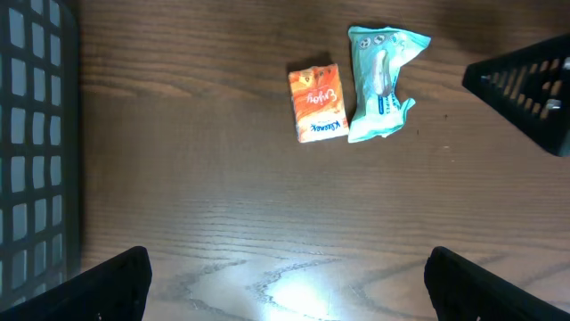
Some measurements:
At full length, the small orange packet measures close to 7 centimeters.
The small orange packet sits 29 centimeters from the camera.
Edge to edge, the small orange packet spans 5 centimeters.
